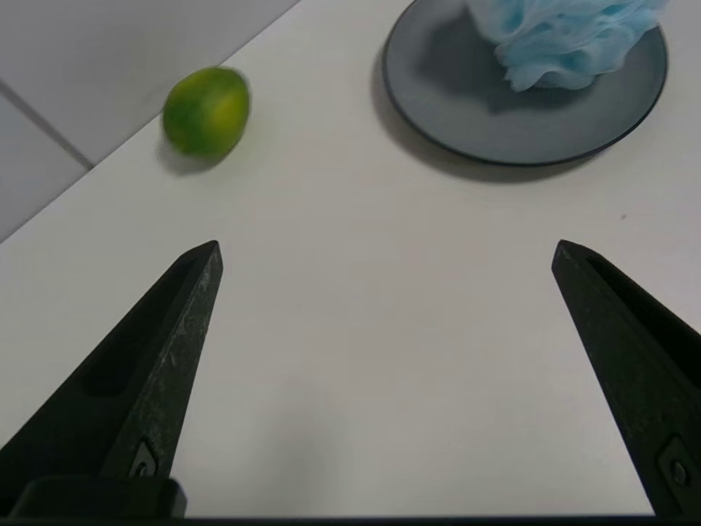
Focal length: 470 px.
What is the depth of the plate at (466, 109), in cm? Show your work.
True size ≈ 22.0 cm
Opposite edges: (380, 69), (654, 106)
Apparent size = √((654 − 380)² + (106 − 69)²) = 276 px
Depth = focal length × true size ÷ apparent size = 470 × 22.0 ÷ 276 = 37.5 cm
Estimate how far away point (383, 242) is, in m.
0.368
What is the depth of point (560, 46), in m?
0.337
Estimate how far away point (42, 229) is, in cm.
43.4
